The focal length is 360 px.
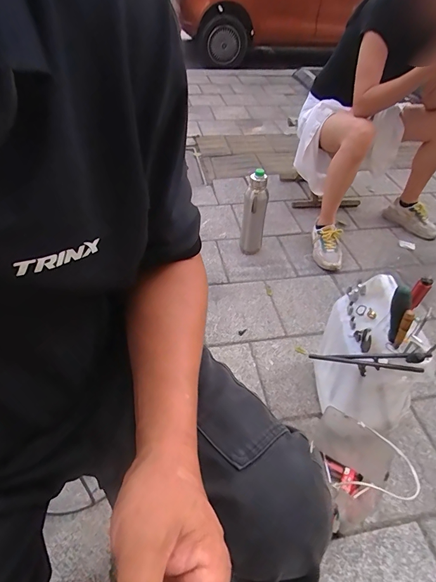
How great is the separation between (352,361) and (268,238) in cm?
78.7

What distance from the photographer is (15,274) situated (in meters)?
0.199

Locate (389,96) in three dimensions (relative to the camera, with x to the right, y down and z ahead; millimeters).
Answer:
(478, -544, 1004)

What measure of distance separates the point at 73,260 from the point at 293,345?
0.883 metres

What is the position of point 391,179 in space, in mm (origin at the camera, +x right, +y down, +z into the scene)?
(837, -537, 1737)

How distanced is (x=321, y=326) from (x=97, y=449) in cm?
81.5

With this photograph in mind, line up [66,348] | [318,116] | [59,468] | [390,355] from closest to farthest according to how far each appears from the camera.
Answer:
[66,348] → [59,468] → [390,355] → [318,116]

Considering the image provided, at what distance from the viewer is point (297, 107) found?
7.571ft

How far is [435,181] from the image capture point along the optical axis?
1764mm

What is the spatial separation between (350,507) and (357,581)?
0.564 ft

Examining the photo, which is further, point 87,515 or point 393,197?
point 393,197

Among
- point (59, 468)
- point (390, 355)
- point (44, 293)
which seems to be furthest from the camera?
point (390, 355)

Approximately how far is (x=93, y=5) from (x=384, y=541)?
92.1cm

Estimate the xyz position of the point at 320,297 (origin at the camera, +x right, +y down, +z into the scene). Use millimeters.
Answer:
(337, 20, 1185)

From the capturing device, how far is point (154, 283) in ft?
1.176

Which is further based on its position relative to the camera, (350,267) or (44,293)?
(350,267)

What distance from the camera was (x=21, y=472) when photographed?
1.218ft

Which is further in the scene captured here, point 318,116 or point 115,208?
point 318,116

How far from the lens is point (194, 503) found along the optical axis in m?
0.238

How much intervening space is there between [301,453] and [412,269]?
1208 mm

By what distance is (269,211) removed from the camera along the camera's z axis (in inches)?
59.17

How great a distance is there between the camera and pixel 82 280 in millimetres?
244

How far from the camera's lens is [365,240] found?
1.443 m
